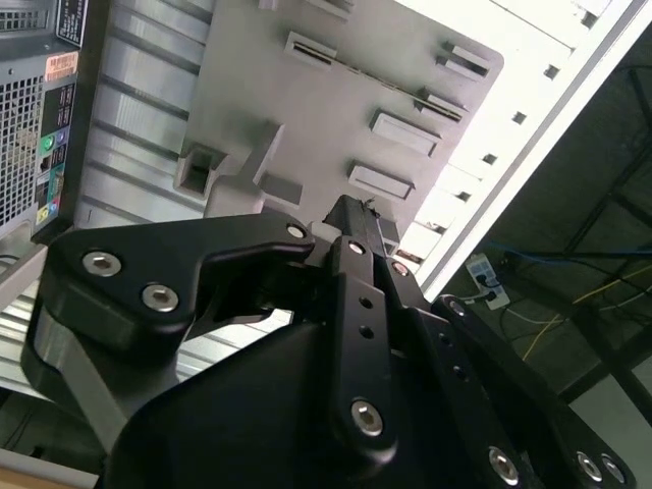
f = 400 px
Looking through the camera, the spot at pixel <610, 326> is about 147.7 cm away.
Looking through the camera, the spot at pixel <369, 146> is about 34.1 cm away.
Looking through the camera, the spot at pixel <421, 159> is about 34.5 cm away.
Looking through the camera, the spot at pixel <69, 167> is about 34.8 cm away.
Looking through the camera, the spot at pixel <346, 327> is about 8.2 cm away.
